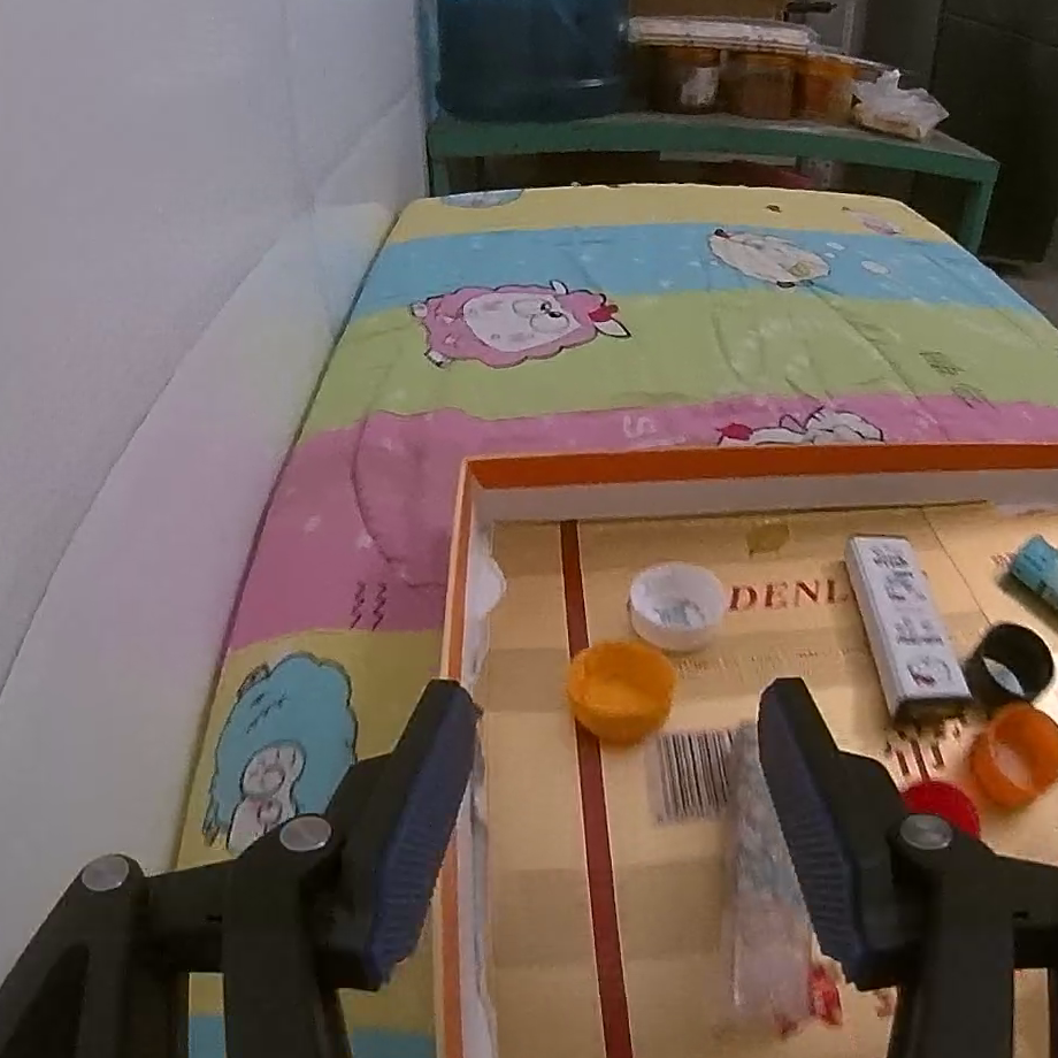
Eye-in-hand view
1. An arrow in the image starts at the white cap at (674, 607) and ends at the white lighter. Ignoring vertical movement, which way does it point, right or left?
right
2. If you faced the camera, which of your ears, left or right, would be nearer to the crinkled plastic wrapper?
left
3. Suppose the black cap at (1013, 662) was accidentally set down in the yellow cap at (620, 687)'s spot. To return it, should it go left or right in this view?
right
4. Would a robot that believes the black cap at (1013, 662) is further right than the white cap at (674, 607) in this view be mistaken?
no
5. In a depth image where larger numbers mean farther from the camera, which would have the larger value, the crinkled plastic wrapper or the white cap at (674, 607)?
the white cap
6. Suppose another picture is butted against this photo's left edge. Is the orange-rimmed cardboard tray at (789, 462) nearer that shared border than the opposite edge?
no
